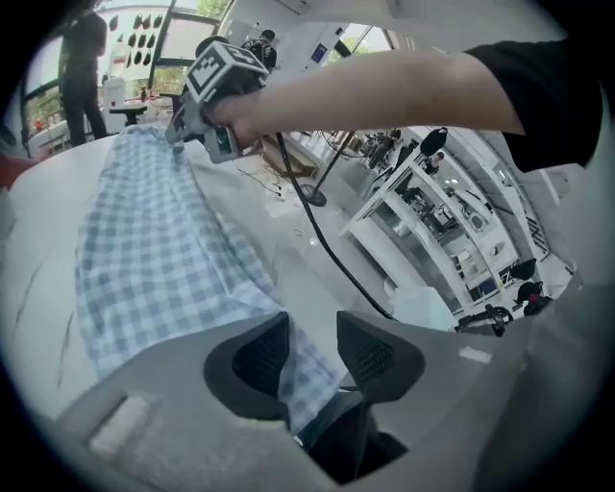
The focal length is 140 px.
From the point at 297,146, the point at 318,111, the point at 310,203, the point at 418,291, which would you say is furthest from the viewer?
the point at 297,146

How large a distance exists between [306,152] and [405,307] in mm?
2499

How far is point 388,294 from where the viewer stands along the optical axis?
1.427m

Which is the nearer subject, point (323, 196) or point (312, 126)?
point (312, 126)

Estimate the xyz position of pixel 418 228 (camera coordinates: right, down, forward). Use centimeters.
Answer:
(100.7, -11.9, 116.4)

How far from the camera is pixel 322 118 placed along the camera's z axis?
4.95 inches

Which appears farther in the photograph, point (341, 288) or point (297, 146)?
point (297, 146)

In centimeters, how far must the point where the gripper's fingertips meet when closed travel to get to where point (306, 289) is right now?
8.4

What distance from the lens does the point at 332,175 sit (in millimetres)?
2096

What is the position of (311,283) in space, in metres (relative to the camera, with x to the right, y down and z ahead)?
(0.003, 0.061, 0.201)

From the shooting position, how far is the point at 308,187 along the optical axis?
6.326 feet

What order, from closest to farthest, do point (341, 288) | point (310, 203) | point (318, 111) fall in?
point (318, 111) → point (341, 288) → point (310, 203)

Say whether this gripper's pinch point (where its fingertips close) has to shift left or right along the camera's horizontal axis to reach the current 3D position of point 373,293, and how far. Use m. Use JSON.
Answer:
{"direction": "right", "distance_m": 0.630}

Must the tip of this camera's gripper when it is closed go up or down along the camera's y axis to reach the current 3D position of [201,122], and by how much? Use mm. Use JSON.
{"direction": "up", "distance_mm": 206}

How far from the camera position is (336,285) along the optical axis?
1211 mm

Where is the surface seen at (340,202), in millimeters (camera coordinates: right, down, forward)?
(465, -590, 2137)

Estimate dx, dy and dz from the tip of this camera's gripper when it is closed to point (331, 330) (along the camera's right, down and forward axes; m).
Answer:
(0.019, 0.062, 0.060)

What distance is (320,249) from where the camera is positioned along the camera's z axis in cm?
138.1

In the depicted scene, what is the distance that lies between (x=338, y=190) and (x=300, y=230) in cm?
109.9

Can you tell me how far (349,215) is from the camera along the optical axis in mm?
2083

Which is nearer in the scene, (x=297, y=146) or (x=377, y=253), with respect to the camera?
(x=377, y=253)

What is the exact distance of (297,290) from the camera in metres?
0.185

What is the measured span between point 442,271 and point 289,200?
5.526 ft

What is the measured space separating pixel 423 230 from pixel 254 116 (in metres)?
1.619

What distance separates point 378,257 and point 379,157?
3717mm

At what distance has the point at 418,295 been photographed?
628mm

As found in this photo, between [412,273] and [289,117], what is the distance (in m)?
2.040
